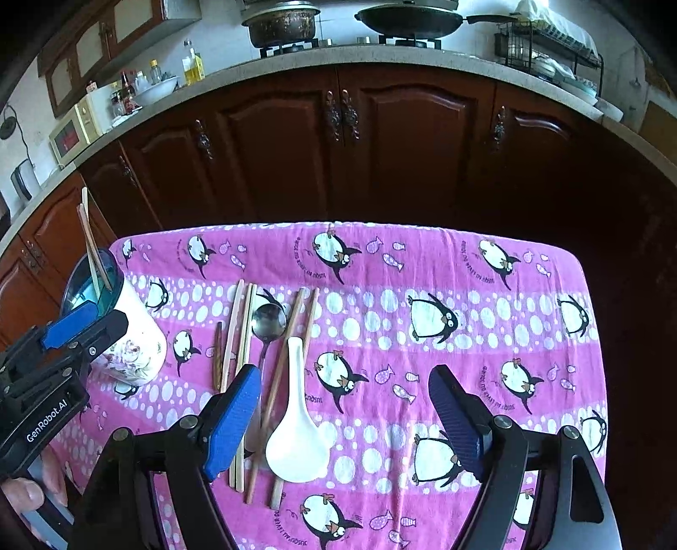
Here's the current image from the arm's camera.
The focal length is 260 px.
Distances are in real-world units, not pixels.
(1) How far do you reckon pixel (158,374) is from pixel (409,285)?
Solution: 32.4 cm
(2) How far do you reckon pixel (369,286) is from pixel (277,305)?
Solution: 10.5 cm
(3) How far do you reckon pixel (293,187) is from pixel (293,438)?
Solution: 71.8 cm
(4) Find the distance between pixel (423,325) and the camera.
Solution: 26.4 cm
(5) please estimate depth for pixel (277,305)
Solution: 28.8 cm
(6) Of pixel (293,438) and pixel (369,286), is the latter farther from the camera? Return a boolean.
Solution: True
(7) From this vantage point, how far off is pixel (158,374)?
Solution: 26.0 cm
